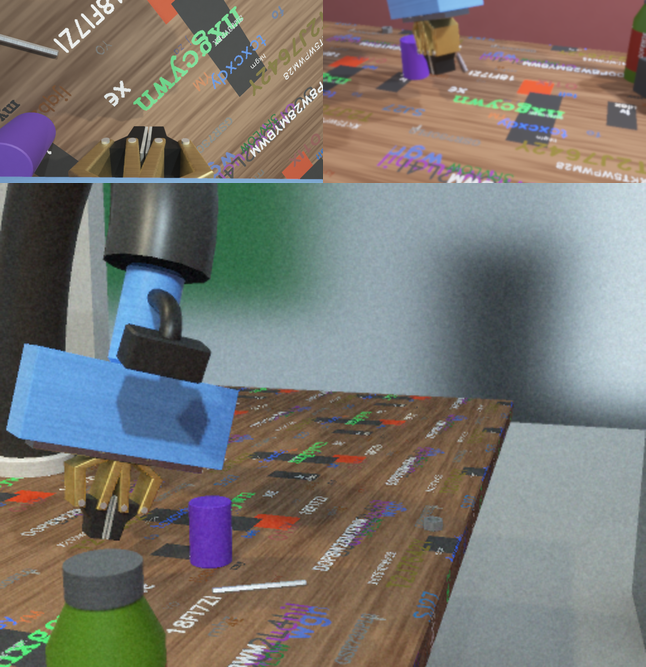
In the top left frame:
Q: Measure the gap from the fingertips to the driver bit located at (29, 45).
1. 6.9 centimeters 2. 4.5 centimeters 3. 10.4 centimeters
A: 3. 10.4 centimeters
